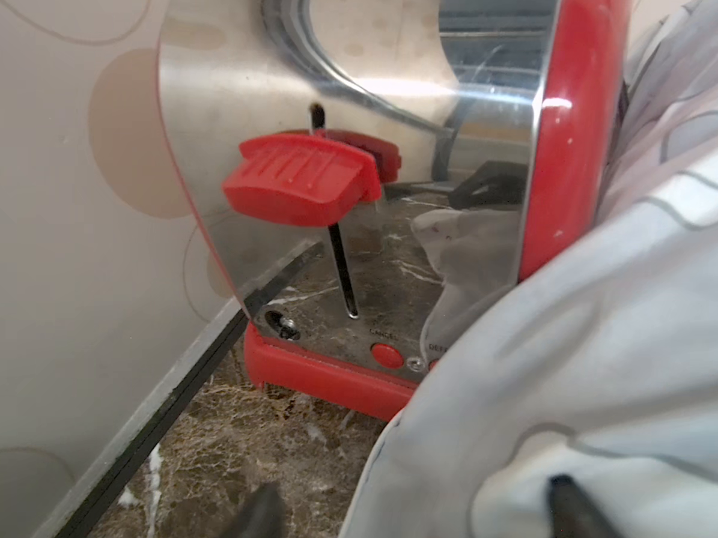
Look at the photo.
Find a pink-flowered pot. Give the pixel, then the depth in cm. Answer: This image doesn't seem to have a pink-flowered pot in it.
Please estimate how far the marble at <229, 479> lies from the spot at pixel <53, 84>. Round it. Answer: 22 centimetres.
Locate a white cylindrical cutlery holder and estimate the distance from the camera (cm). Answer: I can't see the white cylindrical cutlery holder here.
